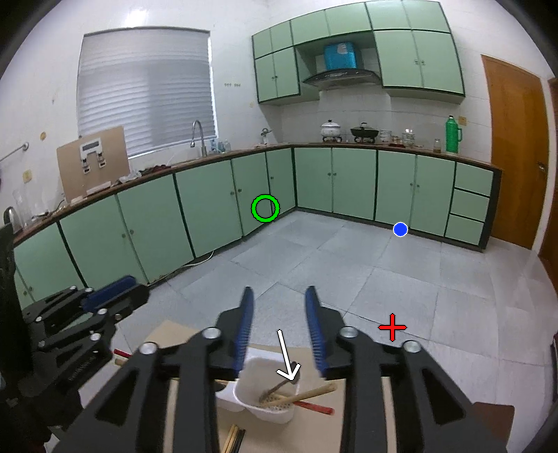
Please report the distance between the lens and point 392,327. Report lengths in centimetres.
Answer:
91.9
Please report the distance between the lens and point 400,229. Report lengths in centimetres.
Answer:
182.4
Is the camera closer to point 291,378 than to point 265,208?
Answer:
yes
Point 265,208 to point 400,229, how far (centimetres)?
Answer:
134.3
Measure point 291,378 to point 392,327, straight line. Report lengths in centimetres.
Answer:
95.5
